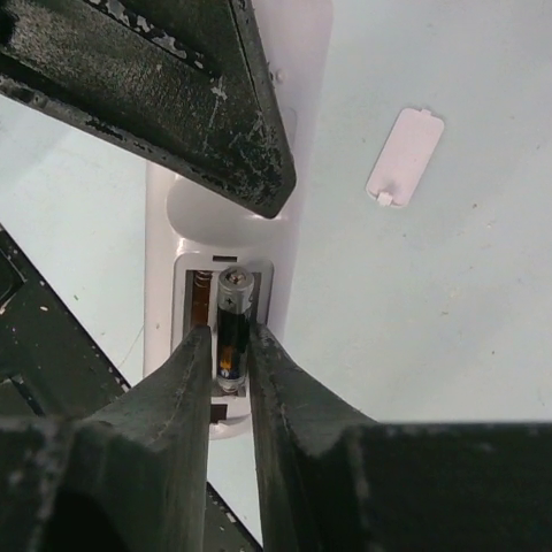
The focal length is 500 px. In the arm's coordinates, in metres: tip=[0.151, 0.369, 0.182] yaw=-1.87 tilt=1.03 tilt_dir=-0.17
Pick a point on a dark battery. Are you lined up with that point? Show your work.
Dark battery: at (235, 316)
Going straight down, the gripper lands at: (230, 334)
Error right in the image ≈ 0.004 m
Error up in the image ≈ 0.005 m
Image right, in the arm's axes = (cos(yaw), sin(yaw)) = (cos(-1.87), sin(-1.87)) = (-0.295, -0.956)
Image up, in the arm's axes = (-sin(yaw), cos(yaw)) = (0.956, -0.295)
Move = error right × image right + error up × image up = 0.004 × (-0.295, -0.956) + 0.005 × (0.956, -0.295) = (0.004, -0.005) m
Goal = tip + move = (0.151, 0.369) + (0.004, -0.005) = (0.155, 0.364) m
Length of the move = √(0.004² + (-0.005)²) = 0.006 m
Lined up (within 0.02 m)? 0.006 < 0.02, so yes
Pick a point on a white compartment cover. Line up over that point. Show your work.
White compartment cover: at (405, 155)
Going straight down, the gripper lands at: (230, 334)
Error right in the image ≈ 0.073 m
Error up in the image ≈ 0.112 m
Image right, in the arm's axes = (cos(yaw), sin(yaw)) = (cos(-1.87), sin(-1.87)) = (-0.295, -0.956)
Image up, in the arm's axes = (-sin(yaw), cos(yaw)) = (0.956, -0.295)
Move = error right × image right + error up × image up = 0.073 × (-0.295, -0.956) + 0.112 × (0.956, -0.295) = (0.086, -0.103) m
Goal = tip + move = (0.151, 0.369) + (0.086, -0.103) = (0.237, 0.266) m
Length of the move = √(0.086² + (-0.103)²) = 0.134 m
Already lined up (within 0.02 m)? 0.134 ≥ 0.02, so no
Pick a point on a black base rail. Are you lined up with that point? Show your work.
Black base rail: at (5, 312)
Going straight down, the gripper lands at: (230, 334)
Error right in the image ≈ -0.201 m
Error up in the image ≈ 0.020 m
Image right, in the arm's axes = (cos(yaw), sin(yaw)) = (cos(-1.87), sin(-1.87)) = (-0.295, -0.956)
Image up, in the arm's axes = (-sin(yaw), cos(yaw)) = (0.956, -0.295)
Move = error right × image right + error up × image up = -0.201 × (-0.295, -0.956) + 0.020 × (0.956, -0.295) = (0.078, 0.186) m
Goal = tip + move = (0.151, 0.369) + (0.078, 0.186) = (0.229, 0.555) m
Length of the move = √(0.078² + 0.186²) = 0.202 m
Lined up (within 0.02 m)? 0.202 ≥ 0.02, so no
